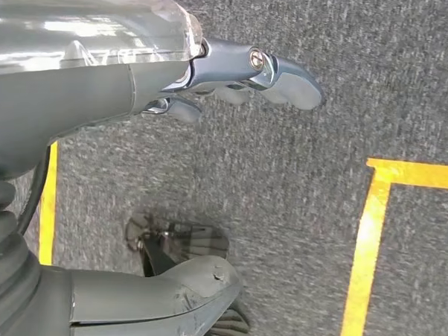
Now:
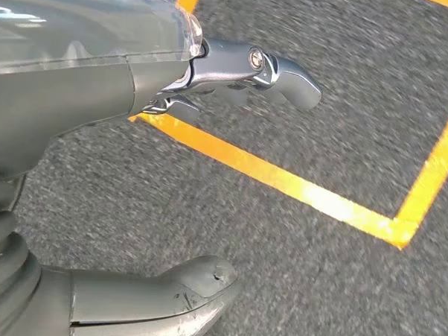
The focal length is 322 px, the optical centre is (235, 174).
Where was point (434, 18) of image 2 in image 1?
out of view
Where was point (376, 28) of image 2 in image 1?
out of view
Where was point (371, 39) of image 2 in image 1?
out of view
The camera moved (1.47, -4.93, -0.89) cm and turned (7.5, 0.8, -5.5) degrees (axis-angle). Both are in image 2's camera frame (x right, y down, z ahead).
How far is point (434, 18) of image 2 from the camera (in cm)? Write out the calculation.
Match in image 1: out of view, so can't triangulate
Estimated depth ≈ 19.3 cm
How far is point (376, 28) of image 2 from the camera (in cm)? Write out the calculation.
Match in image 1: out of view, so can't triangulate
Estimated depth ≈ 19.8 cm
